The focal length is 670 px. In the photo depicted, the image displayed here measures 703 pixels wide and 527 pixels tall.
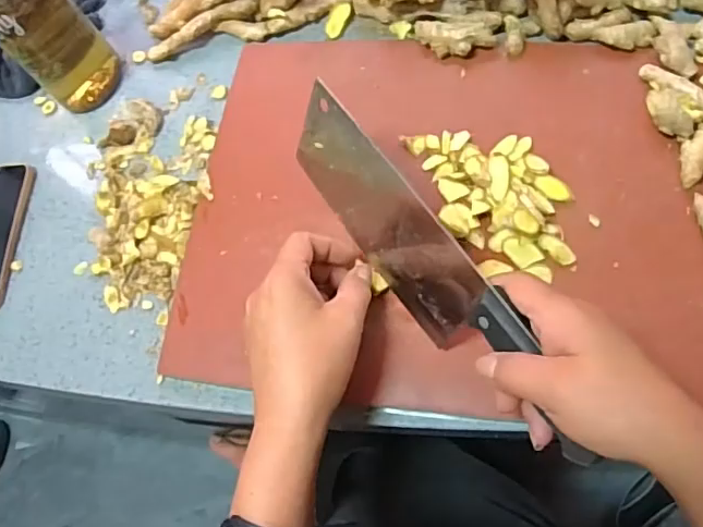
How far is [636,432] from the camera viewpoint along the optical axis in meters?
0.29

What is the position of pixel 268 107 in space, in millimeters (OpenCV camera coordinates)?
(-69, -130, 545)

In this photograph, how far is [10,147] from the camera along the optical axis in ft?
2.04

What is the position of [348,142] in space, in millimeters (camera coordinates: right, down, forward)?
(-2, -78, 423)

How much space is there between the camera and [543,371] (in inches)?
12.58

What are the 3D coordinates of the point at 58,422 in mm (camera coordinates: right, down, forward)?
(-662, 365, 1384)

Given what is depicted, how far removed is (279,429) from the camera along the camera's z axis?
372mm

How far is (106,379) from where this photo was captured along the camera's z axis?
19.77 inches

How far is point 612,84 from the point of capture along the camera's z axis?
48.1cm

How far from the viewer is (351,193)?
0.45 meters

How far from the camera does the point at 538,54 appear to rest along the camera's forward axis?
0.51 meters

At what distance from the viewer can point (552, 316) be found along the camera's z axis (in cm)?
33.1
